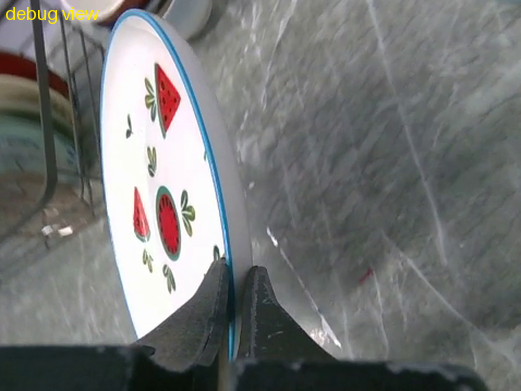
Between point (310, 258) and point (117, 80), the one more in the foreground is point (117, 80).
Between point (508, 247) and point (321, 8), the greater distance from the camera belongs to point (321, 8).
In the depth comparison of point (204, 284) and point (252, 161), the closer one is point (204, 284).
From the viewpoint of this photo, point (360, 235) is 0.311 metres away.
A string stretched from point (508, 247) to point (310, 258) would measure 0.137 metres.
